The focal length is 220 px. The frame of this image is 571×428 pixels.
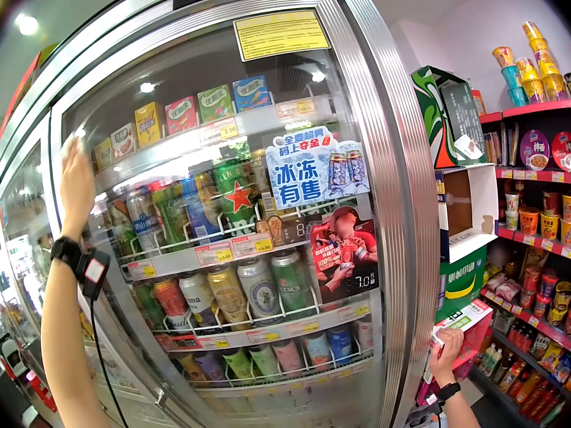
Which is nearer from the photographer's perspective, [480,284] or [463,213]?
[480,284]

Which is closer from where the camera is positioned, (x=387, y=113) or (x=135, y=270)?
(x=387, y=113)

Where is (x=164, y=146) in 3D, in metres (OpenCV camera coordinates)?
(-0.229, -0.130, 0.359)

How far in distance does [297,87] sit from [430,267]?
215.5cm

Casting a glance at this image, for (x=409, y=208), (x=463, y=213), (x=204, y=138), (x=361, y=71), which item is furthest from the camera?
(x=463, y=213)

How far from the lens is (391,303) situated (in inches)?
12.50

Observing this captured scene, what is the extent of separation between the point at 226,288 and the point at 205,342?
0.150 meters

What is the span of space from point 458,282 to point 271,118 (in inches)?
20.57

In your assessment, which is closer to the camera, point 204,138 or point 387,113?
point 387,113

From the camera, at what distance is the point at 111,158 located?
0.359m

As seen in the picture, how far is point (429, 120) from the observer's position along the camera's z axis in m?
0.335

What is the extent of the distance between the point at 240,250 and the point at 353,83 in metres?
0.329

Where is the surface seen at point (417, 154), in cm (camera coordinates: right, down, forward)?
(19.6, -8.9, 27.6)

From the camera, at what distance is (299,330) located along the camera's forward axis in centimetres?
42.6

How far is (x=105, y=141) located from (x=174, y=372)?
584mm

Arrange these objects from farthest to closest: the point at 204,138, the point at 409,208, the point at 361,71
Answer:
the point at 204,138 → the point at 409,208 → the point at 361,71

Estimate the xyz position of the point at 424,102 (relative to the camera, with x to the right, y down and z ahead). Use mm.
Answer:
(275, -223, 331)

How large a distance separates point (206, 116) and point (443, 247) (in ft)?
1.672

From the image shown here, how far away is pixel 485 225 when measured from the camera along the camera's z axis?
367mm

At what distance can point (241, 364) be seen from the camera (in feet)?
1.553

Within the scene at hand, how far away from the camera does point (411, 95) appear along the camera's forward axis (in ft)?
0.845

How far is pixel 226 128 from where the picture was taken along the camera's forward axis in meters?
0.349

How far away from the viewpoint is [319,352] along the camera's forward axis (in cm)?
47.1
